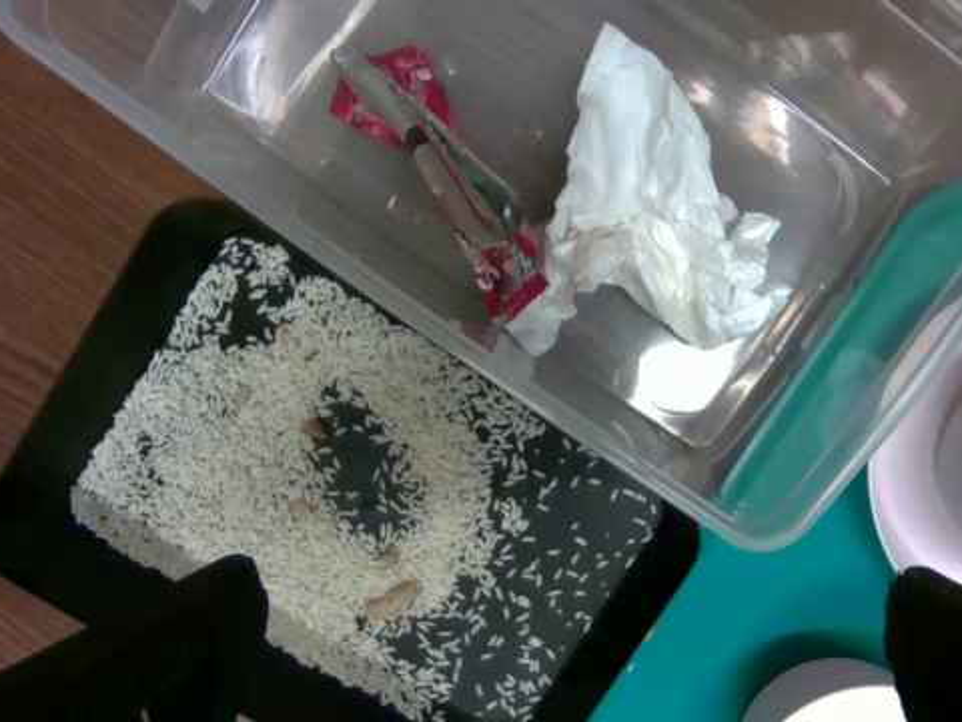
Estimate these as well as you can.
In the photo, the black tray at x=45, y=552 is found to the left of the gripper.
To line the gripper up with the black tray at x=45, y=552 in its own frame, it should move 25.9 centimetres left and 14.8 centimetres down.
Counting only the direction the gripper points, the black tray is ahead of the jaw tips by 16.8 centimetres.
